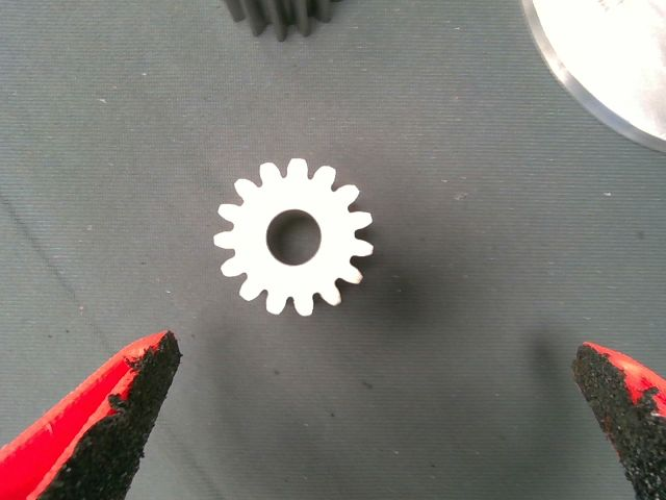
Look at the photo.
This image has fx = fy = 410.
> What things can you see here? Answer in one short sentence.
I can see a pale toothed gear, part of a dark gear, part of a shiny round disc, and two red and black gripper fingertips on a grey surface.
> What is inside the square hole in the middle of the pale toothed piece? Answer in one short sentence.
The hole is round, not square, and it looks empty.
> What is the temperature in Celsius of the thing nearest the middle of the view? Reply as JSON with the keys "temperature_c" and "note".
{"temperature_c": null, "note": "The temperature can't be told from a photo."}
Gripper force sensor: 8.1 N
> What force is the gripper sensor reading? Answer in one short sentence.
The gripper force sensor reads 8.1 N.
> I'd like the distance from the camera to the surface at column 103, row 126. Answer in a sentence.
Along the camera's viewing axis, the surface at column 103, row 126 is 13.2cm out.
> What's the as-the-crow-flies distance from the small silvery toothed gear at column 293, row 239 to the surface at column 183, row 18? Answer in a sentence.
Measured point to point, the small silvery toothed gear at column 293, row 239 and the surface at column 183, row 18 are 8.2cm apart.
